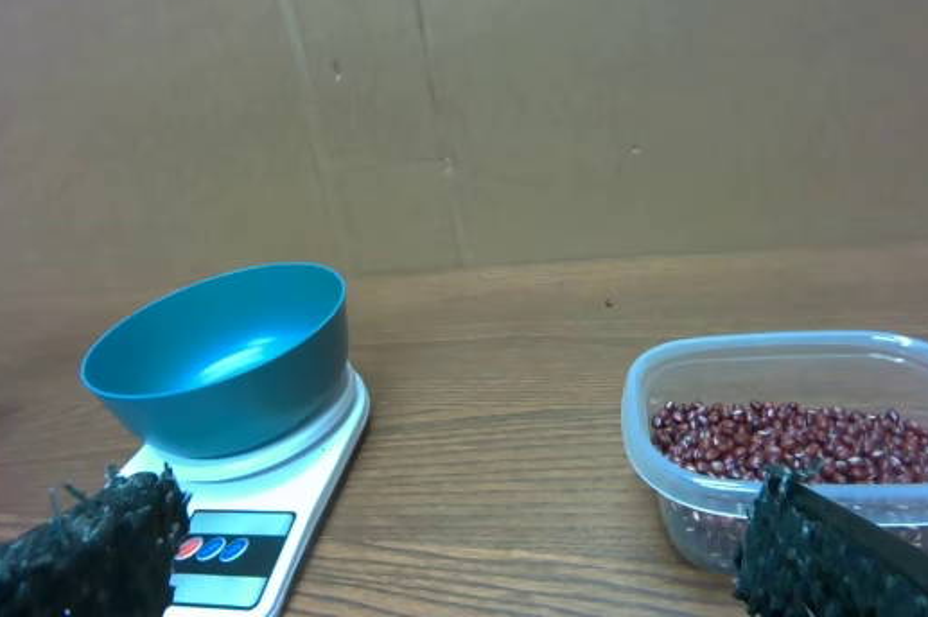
need to line the fingers up with the red-brown beans at (803,442), which way, left or right?
A: left
B: right
B: right

Relative to the gripper, is the white scale at (236,546) on the left?
A: No
B: Yes
B: Yes

Still short of the blue bowl at (219,359) after the jaws advance 20 cm straight ahead?
A: No
B: Yes
B: Yes

Relative to where the hand is now, is the blue bowl at (219,359) left or right?
A: right
B: left
B: left

As seen by the hand camera, should the hand move up or down to line up on the white scale at (236,546)?
A: up
B: down
B: down

